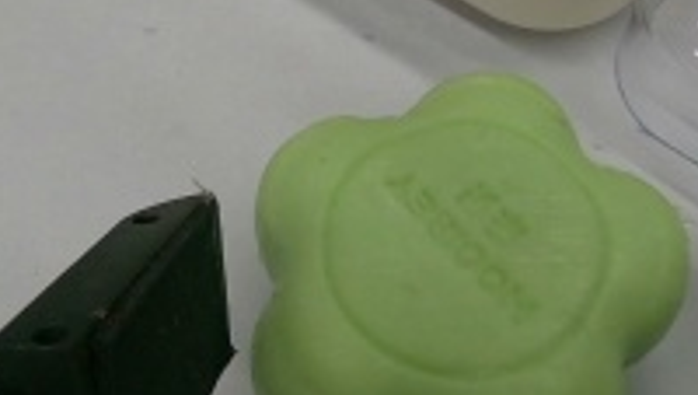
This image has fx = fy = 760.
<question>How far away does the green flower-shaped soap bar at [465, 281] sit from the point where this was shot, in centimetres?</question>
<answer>Estimated at 9.9 centimetres.</answer>
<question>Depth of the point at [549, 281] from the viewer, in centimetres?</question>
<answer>Maybe 9.8 centimetres.</answer>
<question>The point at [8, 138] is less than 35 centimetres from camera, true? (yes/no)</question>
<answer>Yes.</answer>
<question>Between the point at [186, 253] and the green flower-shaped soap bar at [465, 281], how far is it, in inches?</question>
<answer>Best guess: 1.4 inches.</answer>
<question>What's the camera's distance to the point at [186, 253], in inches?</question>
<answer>3.4 inches or so.</answer>
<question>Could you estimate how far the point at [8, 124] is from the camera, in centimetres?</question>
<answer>Its depth is about 16.0 centimetres.</answer>
